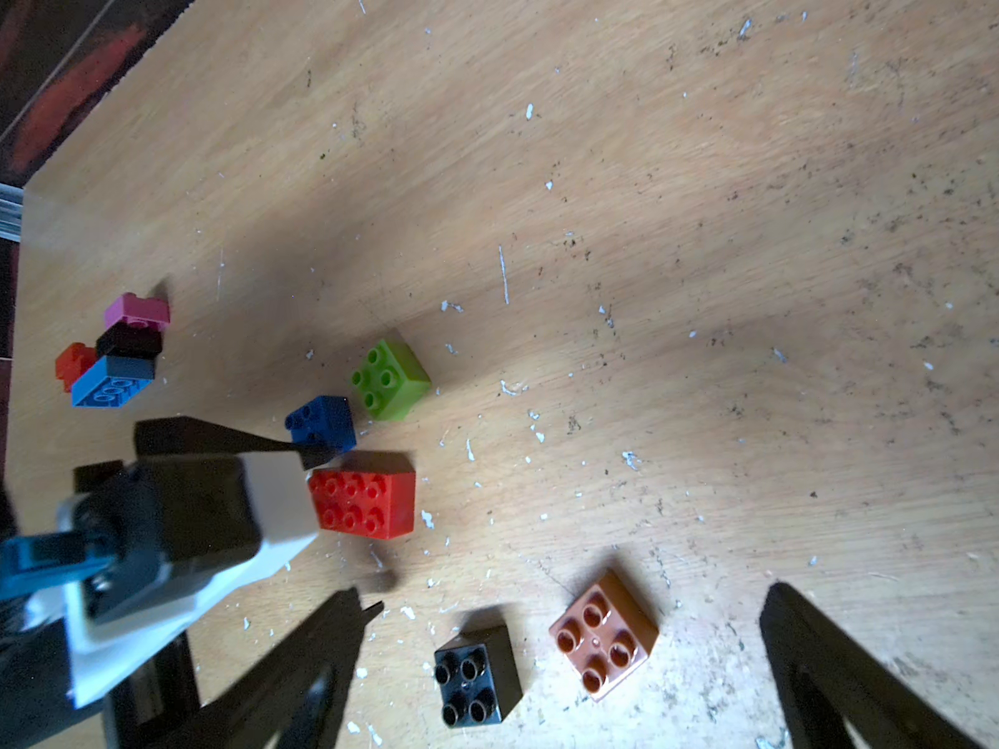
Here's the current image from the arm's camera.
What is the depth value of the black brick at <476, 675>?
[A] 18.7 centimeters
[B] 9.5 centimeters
[A]
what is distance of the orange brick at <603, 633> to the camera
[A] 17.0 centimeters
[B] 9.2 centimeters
[A]
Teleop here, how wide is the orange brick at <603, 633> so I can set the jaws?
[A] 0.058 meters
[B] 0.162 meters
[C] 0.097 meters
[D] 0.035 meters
[D]
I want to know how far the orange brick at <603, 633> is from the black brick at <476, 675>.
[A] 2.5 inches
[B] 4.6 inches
[A]
